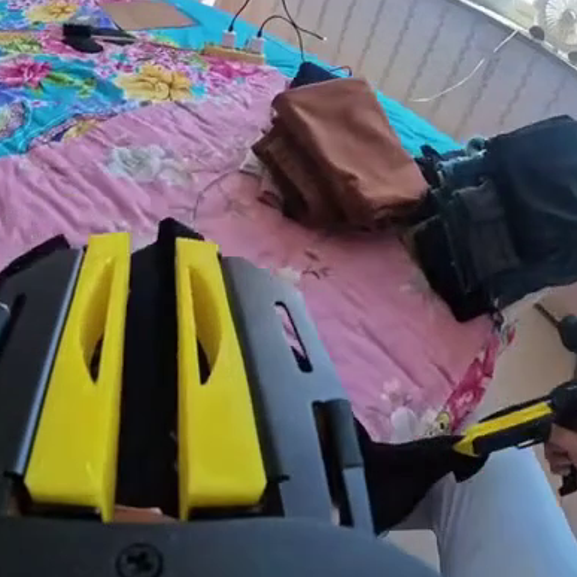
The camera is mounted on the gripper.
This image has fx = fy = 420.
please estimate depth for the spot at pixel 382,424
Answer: 0.64 m
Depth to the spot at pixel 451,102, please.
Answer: 1.86 m
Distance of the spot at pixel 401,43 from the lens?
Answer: 1.81 m
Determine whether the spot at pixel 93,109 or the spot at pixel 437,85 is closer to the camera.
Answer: the spot at pixel 93,109
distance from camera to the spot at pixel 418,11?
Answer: 1.69 m
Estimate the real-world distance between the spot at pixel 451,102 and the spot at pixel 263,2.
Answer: 1.16 m
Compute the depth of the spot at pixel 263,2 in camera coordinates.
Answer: 2.03 m
